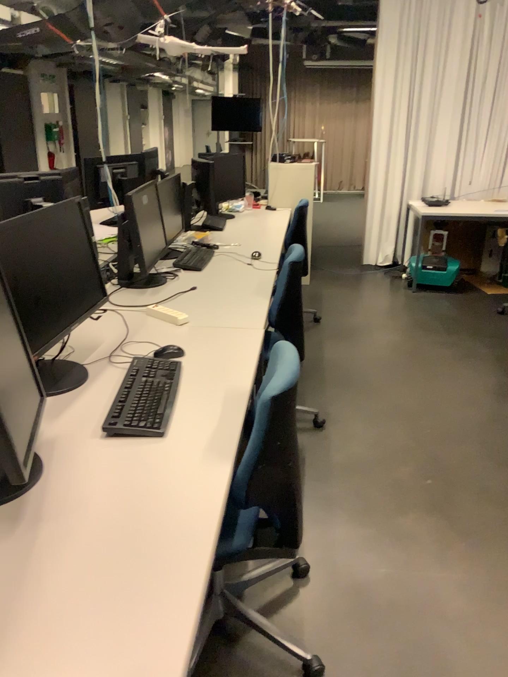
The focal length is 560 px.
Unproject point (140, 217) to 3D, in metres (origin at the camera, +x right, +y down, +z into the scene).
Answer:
(-0.51, -0.52, 2.55)

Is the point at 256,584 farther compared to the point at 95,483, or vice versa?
the point at 256,584

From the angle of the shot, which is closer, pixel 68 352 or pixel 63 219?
pixel 63 219

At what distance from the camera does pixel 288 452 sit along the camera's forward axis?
1.45 metres

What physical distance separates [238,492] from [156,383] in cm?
53

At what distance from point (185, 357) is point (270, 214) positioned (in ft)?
9.70

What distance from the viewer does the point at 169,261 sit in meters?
3.07

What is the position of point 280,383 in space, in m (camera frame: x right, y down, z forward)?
(0.07, 0.14, 1.47)

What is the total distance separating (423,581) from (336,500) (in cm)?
51

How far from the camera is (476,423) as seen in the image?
293 cm

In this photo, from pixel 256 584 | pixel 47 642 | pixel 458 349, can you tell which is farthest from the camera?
pixel 458 349

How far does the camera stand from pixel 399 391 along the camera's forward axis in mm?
3297

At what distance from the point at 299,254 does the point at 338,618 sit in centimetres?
153

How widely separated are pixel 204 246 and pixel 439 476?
6.21 feet

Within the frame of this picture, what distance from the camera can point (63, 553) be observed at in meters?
1.06

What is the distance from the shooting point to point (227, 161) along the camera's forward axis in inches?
185

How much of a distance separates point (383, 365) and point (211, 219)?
1579 mm

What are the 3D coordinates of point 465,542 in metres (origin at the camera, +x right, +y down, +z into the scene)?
(0.80, 0.80, 2.12)

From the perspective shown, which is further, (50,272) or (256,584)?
(256,584)

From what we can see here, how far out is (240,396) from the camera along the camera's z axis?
5.44ft

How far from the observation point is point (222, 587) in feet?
5.79

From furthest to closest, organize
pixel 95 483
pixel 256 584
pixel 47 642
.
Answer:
1. pixel 256 584
2. pixel 95 483
3. pixel 47 642

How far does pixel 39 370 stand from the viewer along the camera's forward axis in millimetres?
1746
